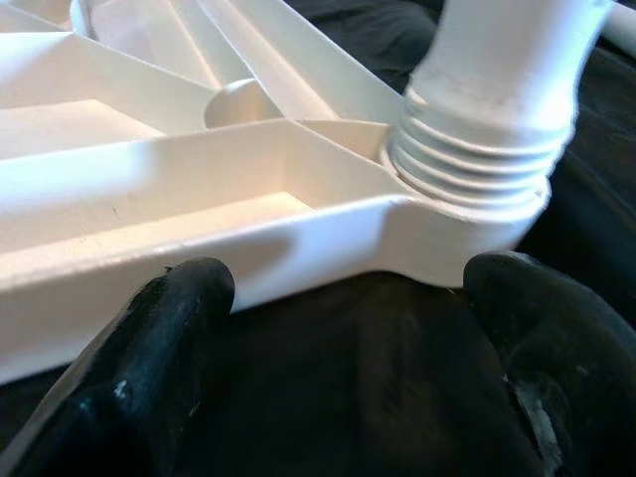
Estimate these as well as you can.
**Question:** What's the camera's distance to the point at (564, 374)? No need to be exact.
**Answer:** Maybe 6 centimeters.

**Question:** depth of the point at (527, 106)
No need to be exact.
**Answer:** The camera is 11 centimeters from the point at (527, 106).

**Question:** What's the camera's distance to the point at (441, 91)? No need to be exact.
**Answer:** That's 12 centimeters.

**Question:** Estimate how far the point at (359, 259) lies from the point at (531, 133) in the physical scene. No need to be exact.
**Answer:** roughly 6 centimeters

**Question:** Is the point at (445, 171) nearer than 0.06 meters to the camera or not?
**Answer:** nope

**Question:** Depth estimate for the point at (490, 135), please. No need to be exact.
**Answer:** Looks like 11 centimeters.

